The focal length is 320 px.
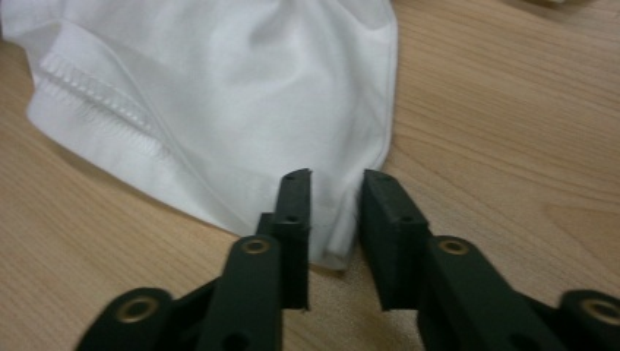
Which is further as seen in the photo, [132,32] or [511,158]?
[132,32]

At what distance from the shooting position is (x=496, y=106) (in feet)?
0.42

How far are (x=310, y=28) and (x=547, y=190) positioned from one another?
111 mm

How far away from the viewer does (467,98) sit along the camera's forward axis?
0.13 m

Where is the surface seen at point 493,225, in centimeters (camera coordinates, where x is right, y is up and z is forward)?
(6.4, -1.8, 10.9)

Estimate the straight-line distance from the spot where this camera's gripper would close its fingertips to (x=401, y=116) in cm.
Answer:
4.6

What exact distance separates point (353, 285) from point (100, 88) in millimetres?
119

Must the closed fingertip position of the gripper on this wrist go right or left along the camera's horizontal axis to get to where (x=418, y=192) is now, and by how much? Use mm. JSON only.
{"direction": "right", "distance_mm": 31}

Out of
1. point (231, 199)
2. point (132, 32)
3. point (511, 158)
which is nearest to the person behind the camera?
point (231, 199)

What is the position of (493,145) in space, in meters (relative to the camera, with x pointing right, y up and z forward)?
(0.071, 0.011, 0.122)

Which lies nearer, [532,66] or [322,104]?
[322,104]

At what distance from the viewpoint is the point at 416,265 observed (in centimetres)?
7.1

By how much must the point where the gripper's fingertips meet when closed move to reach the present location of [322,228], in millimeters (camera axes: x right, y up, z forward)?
(-5, -9, -21)

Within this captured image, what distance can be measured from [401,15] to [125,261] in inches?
6.28

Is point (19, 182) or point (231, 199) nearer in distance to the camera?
point (231, 199)

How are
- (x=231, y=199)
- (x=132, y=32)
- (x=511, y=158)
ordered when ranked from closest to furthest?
(x=231, y=199) → (x=511, y=158) → (x=132, y=32)

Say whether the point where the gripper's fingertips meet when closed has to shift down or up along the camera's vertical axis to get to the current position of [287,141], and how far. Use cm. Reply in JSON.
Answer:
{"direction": "up", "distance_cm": 1.8}

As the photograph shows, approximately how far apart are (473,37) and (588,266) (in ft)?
0.34

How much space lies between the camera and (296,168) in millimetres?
102

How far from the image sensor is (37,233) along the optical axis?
11.7cm

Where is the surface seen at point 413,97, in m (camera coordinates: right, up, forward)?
(0.044, 0.033, 0.134)

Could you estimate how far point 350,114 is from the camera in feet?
0.36

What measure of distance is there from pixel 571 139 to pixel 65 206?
0.20 meters

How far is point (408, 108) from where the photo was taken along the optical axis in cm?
13.1

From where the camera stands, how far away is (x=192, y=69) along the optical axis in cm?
12.9

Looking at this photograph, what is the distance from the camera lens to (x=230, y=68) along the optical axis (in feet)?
0.42
